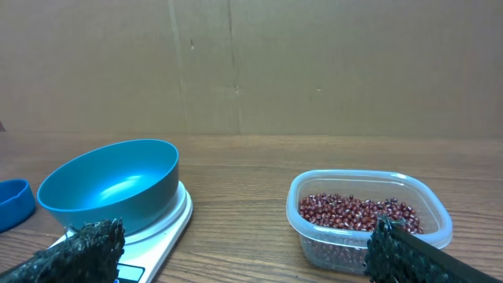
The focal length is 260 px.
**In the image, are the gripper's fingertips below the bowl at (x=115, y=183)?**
Yes.

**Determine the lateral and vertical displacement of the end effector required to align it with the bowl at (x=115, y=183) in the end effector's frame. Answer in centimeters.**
In the tool frame, pointing the fingers straight at the bowl at (x=115, y=183) calls for a shift of 21.0 cm left and 15.4 cm down.

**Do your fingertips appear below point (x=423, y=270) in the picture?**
No.

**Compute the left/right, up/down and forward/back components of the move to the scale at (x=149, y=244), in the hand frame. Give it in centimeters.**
12.4 cm left, 17.7 cm down and 15.9 cm forward from the fingertips.

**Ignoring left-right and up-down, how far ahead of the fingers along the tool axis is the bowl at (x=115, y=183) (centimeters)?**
25.8 cm or so.

